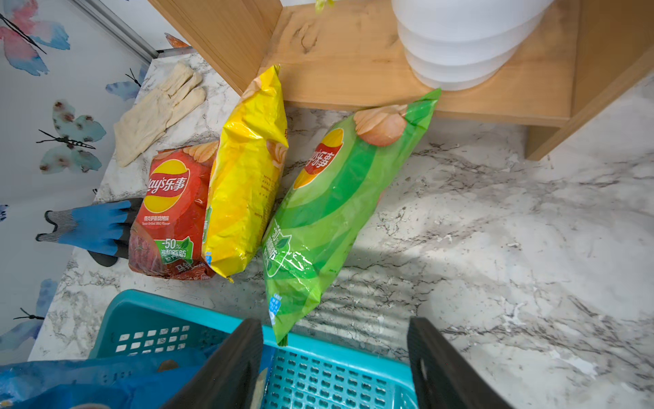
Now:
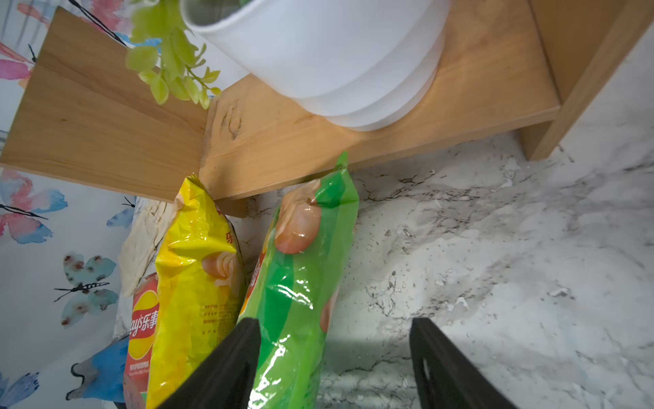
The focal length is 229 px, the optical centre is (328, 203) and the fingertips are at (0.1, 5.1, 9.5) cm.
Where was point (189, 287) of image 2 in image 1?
[254, 156]
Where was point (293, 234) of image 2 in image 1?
[381, 133]
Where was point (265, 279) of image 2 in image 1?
[347, 158]
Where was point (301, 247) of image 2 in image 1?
[385, 144]
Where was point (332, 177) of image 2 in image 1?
[422, 104]
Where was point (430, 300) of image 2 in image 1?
[426, 232]
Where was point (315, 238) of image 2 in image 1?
[395, 142]
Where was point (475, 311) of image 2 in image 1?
[455, 245]
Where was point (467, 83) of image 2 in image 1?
[518, 83]
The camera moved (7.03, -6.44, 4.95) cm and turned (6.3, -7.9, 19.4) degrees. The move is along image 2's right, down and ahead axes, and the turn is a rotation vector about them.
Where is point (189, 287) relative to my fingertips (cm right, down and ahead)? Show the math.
Same point in image 1: (254, 156)
Lens distortion: small
Corrected for the turn = (254, 156) rotated by (-6.3, 7.9, -19.4) degrees = (281, 203)
Disparity in x = 281 - 189 = 92 px
Pixels from centre = 281 - 328 = -47 px
Depth = (focal length * move right - pixels from centre * move ahead) / disparity = (229 * 7.03 - (-47) * 4.95) / 92 = (1609.87 - (-232.65)) / 92 = 1842.52 / 92 = 20.0 cm
Right of the camera ≈ -12.2 cm
Down from the camera ≈ 6.9 cm
Offset = (right, down, depth) - fingertips = (-12.2, 6.9, 20.0) - (0.1, 5.1, 9.5) = (-12.3, 1.8, 10.5) cm
Would closing now pinch that exact spot? no
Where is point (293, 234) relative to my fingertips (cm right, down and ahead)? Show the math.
Same point in image 1: (381, 133)
Lens distortion: small
Corrected for the turn = (381, 133) rotated by (-6.3, 7.9, -19.4) degrees = (390, 139)
Disparity in x = 390 - 293 = 97 px
Pixels from centre = 390 - 328 = 62 px
Depth = (focal length * move right - pixels from centre * move ahead) / disparity = (229 * 7.03 - 62 * 4.95) / 97 = (1609.87 - 306.9) / 97 = 1302.97 / 97 = 13.4 cm
Right of the camera = (x - centre x) * depth / focal length = (293 - 328) * 13.4 / 229 = -2.0 cm
Down from the camera = (y - centre y) * depth / focal length = (234 - 203) * 13.4 / 229 = 1.8 cm
Offset = (right, down, depth) - fingertips = (-2.0, 1.8, 13.4) - (0.1, 5.1, 9.5) = (-2.1, -3.3, 3.9) cm
Would closing now pinch that exact spot? no
